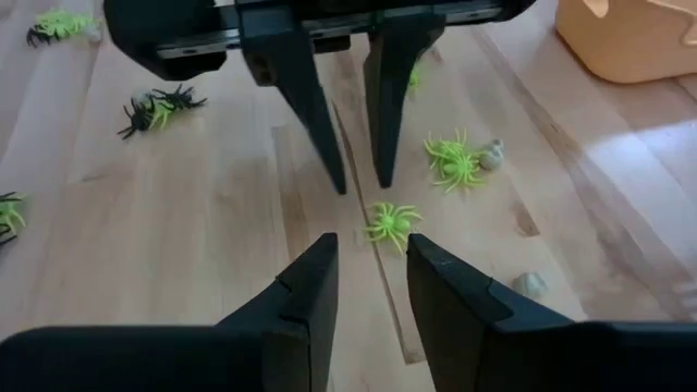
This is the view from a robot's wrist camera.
fingertip plane to the small yellow-green spider near [390, 224]: 7.5 centimetres
left-right and up-down from the gripper axis to the black spider near [35, 34]: 27.4 centimetres to the left / 7.7 centimetres up
forward gap from the jaw tips along the tool axis to the dark spider near [142, 118]: 14.5 centimetres
the dark spider near [142, 118] side-to-side offset from the gripper axis: 15.0 centimetres to the left
Wrist image vertical direction from the tool axis for the dark spider near [142, 118]: up
left or right from the jaws to the small yellow-green spider near [390, 224]: right
